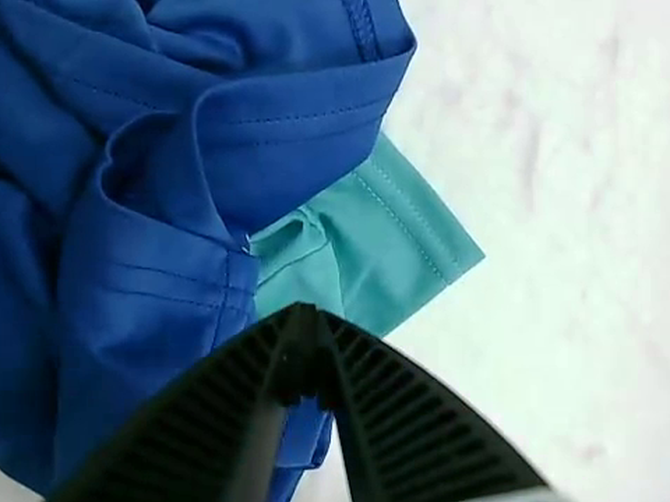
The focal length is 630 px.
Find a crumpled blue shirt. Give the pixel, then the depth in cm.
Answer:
(112, 166), 14.6 cm

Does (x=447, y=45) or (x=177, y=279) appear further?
(x=447, y=45)

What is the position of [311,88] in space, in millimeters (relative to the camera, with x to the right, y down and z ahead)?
(-6, -42, 163)

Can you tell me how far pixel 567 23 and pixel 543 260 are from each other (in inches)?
3.06

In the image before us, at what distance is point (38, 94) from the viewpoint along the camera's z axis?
0.16m

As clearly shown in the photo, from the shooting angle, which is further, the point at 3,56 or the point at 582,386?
the point at 582,386

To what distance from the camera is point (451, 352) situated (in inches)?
8.82

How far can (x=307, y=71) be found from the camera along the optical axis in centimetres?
16.6

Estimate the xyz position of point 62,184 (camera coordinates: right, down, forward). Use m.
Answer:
(-0.071, -0.017, 0.167)

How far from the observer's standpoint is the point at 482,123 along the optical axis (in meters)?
0.21

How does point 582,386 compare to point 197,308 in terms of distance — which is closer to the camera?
point 197,308

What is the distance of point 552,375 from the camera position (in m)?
0.22

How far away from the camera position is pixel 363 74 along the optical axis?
169 millimetres

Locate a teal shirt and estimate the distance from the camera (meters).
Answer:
[383,241], 0.214 meters

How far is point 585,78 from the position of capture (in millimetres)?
202

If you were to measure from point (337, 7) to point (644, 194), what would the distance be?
11.8 cm

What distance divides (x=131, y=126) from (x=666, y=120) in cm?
16.5

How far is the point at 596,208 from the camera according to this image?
0.21 m

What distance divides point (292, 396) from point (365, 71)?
0.299ft
